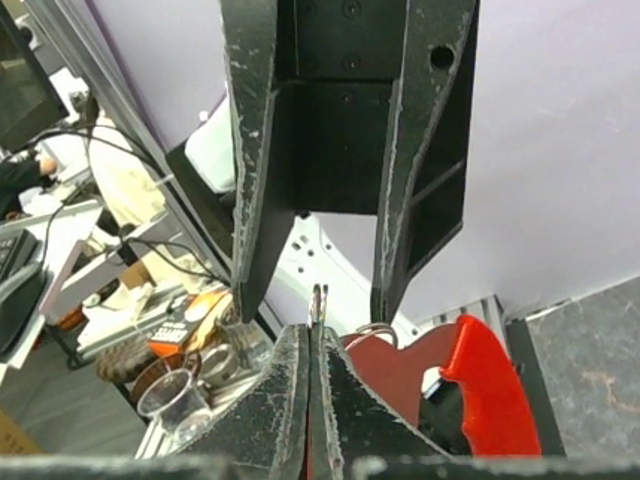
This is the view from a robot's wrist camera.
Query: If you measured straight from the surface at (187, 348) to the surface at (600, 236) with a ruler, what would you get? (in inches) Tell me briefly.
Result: 26.9 inches
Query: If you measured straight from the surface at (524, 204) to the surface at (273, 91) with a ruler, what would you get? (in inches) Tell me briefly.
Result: 26.1 inches
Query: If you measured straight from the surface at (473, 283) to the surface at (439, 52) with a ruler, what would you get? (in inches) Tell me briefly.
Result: 27.6 inches
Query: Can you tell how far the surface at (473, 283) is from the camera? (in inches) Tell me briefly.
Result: 34.1 inches from the camera.
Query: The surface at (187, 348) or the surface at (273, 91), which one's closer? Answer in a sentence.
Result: The surface at (273, 91) is closer to the camera.
